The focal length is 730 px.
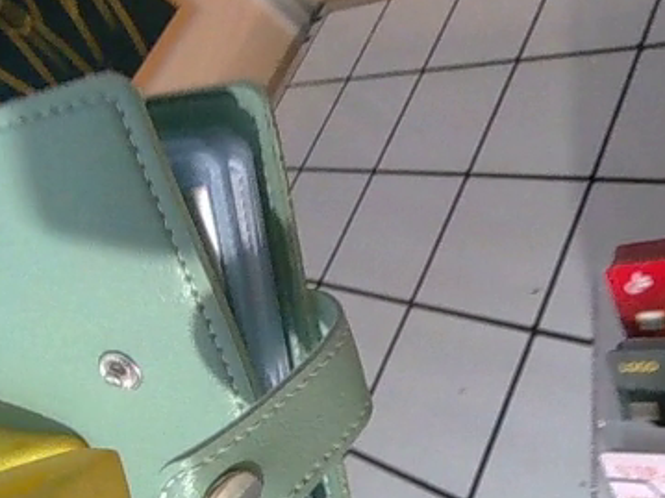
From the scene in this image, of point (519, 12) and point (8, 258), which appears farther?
point (519, 12)

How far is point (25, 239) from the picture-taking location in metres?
0.13

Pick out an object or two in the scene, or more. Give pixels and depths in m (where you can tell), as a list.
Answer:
- clear stand [602, 408]
- strap [306, 400]: 0.131 m
- card holder [10, 261]: 0.135 m

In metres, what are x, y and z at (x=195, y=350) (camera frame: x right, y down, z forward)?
(-0.024, 0.018, 0.133)

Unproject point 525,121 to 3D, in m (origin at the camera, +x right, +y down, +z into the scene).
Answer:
(0.133, -0.088, 0.491)

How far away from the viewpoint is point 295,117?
0.72m

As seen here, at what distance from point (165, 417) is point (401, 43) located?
1.849ft

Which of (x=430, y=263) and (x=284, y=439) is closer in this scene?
(x=284, y=439)

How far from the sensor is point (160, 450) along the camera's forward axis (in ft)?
0.48

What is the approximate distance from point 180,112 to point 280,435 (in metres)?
0.06

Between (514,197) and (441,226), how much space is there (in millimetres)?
57

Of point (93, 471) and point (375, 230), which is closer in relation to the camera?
point (93, 471)

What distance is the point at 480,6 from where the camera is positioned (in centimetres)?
59.5

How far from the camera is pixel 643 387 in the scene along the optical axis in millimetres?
293

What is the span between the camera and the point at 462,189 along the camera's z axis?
501 millimetres

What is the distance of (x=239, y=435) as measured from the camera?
12.4 centimetres

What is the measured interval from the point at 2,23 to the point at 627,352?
2.055ft

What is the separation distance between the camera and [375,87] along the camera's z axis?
64.5cm
